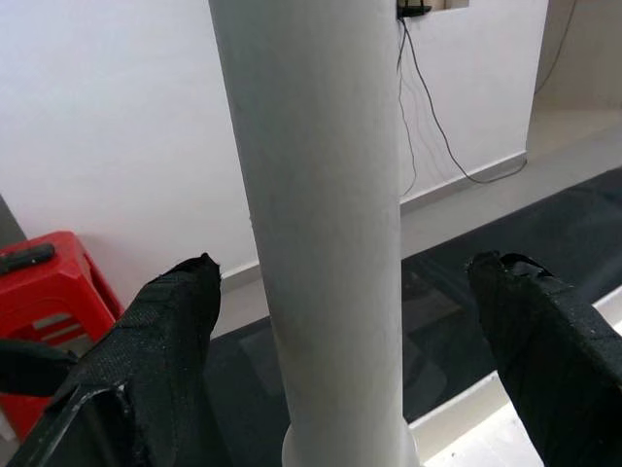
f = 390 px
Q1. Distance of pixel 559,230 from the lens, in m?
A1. Approximately 0.395 meters.

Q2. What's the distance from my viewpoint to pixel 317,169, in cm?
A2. Approximately 7.8 centimeters.

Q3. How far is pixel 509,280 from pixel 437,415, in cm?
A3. Approximately 16.2 centimeters.

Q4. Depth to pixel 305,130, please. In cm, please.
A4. Approximately 7.5 centimeters.

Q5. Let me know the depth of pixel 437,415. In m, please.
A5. Approximately 0.213 meters.

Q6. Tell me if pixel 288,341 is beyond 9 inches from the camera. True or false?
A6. False.

